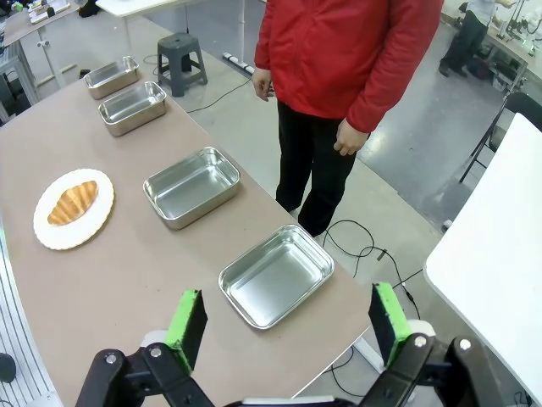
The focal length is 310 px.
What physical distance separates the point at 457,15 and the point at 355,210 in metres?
4.414

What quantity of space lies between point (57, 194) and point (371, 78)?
0.836 metres

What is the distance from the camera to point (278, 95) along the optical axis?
909 millimetres

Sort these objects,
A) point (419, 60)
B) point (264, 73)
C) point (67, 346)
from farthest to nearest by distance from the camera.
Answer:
point (264, 73) → point (419, 60) → point (67, 346)

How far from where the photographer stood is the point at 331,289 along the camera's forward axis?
558 mm

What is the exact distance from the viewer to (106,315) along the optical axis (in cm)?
49.2

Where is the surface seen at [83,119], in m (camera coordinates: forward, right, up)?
(0.791, -0.580, 0.279)

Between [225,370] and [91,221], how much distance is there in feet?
1.369

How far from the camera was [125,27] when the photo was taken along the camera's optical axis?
4.982ft

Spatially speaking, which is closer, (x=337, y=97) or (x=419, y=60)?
(x=419, y=60)

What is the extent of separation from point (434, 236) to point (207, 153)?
1.577 m

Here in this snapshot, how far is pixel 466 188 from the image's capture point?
1.954 m

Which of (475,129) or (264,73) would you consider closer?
(264,73)

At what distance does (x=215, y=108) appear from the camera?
2239mm

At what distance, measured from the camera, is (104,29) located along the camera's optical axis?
310.7 centimetres

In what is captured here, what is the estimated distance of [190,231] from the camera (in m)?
0.607

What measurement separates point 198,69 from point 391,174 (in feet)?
6.011

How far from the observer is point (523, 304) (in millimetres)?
549

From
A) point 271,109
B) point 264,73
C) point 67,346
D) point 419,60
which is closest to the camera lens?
point 67,346

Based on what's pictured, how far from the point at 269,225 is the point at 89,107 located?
71.2 cm

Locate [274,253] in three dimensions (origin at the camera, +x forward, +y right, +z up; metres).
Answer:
(0.577, 0.006, -0.082)

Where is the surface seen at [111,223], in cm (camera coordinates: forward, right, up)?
(60.3, -34.8, -3.0)

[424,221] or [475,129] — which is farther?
[475,129]
